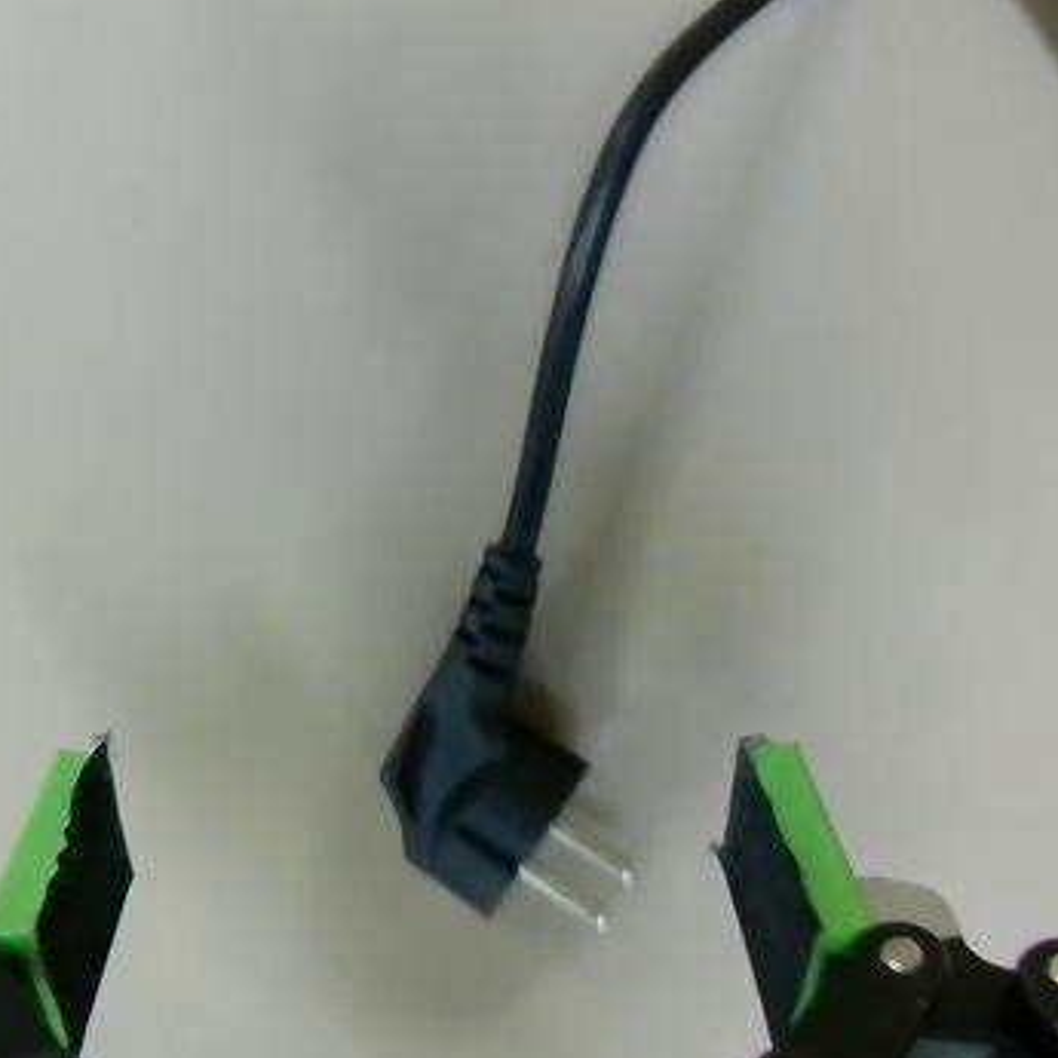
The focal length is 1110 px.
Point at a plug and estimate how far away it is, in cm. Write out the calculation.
Position in the image: (479, 789)
Endpoints: (383, 787), (545, 739)
Apparent size = √((545 - 383)² + (787 - 739)²) = 169 px
Real size ≈ 3.2 cm
Depth = focal length · real size / apparent size = 1110 · 3.2 / 169 = 21.0 cm
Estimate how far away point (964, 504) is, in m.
0.209
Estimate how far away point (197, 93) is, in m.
0.221
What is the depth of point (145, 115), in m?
0.222
